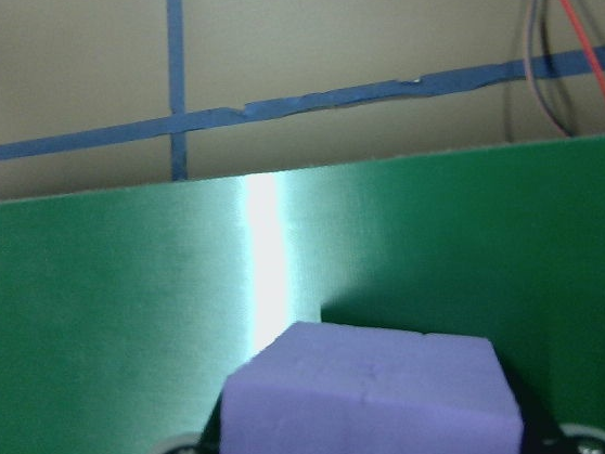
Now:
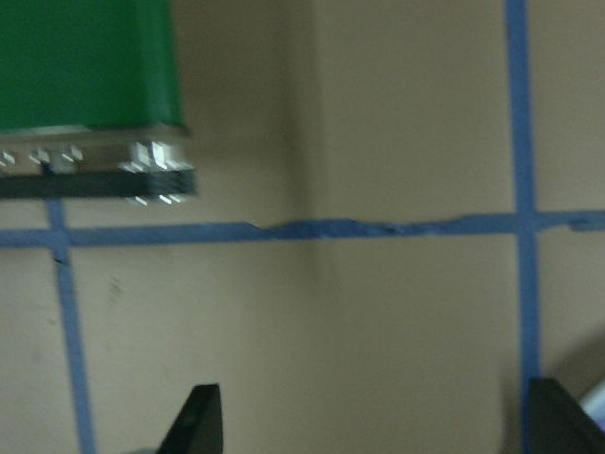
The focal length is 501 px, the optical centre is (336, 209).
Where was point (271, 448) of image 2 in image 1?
out of view
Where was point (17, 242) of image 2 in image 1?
out of view
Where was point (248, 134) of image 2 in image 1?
out of view
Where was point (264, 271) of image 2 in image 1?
out of view
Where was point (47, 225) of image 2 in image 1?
out of view
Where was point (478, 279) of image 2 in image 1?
out of view
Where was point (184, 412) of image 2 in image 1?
on the gripper
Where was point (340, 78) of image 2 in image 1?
out of view
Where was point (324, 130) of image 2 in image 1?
out of view
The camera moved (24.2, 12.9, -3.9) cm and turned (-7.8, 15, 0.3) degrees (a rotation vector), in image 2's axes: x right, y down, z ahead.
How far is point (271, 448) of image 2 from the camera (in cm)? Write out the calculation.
Same point in image 1: out of view, so can't triangulate
Depth: about 27.6 cm
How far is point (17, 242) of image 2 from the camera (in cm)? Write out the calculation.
Same point in image 1: out of view, so can't triangulate
Depth: about 27.8 cm
